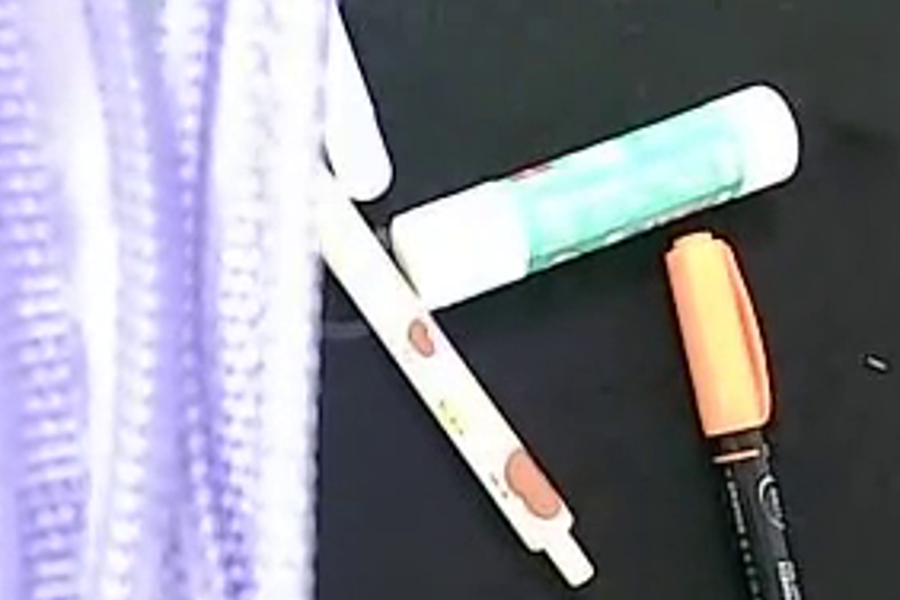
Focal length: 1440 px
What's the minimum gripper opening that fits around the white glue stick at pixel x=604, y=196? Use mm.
~19 mm.
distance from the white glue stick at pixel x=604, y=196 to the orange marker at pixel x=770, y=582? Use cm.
~8.4 cm.
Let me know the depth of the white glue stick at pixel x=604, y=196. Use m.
~0.279 m.
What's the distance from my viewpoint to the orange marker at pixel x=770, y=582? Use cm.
~28.9 cm.
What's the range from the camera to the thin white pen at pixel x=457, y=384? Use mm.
~284 mm.
